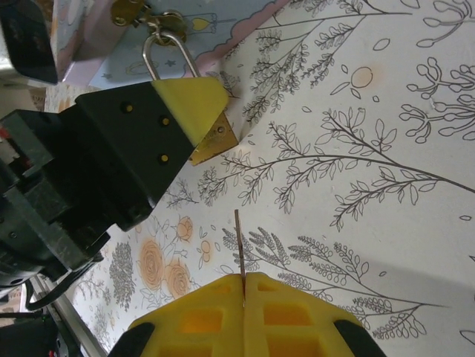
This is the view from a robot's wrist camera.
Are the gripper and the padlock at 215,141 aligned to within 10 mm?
no

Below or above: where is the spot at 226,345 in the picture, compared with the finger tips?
below

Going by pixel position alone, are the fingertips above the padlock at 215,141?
no

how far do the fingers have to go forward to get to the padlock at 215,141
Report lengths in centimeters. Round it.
9

